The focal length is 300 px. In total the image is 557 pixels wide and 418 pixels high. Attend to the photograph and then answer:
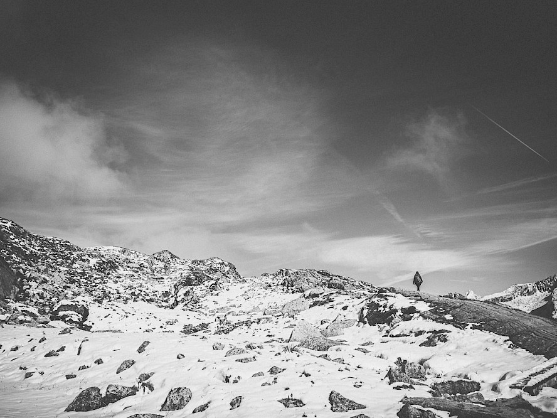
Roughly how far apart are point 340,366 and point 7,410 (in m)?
18.2

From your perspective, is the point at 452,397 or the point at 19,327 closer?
the point at 452,397

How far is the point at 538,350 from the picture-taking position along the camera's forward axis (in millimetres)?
17567

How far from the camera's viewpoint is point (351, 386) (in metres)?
14.9

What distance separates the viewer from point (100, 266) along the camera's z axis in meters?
74.8

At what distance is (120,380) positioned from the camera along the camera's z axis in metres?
18.6

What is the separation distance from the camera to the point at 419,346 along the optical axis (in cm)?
2286

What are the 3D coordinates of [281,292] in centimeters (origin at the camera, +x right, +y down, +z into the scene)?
(49, 1582, 5568)

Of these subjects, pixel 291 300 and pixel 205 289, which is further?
pixel 205 289

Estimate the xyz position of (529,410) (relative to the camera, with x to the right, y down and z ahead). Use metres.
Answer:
(9.11, 7.33, 10.94)

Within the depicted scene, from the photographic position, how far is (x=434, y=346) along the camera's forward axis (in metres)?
22.1

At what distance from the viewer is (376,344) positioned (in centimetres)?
2525

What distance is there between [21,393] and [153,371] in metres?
8.40

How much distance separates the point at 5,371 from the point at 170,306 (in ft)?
134

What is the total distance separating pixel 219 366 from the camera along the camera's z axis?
60.4 feet

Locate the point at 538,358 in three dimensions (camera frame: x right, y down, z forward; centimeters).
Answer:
(1452, 839, 1682)

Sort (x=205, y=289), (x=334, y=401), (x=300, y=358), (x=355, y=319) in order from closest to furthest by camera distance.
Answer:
(x=334, y=401) → (x=300, y=358) → (x=355, y=319) → (x=205, y=289)

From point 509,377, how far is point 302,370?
35.3 ft

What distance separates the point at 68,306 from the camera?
48.0m

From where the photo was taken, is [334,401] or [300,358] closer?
[334,401]

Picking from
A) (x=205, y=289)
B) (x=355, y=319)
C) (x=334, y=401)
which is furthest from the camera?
(x=205, y=289)

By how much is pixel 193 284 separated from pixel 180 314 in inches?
781

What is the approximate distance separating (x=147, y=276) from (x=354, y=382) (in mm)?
74847
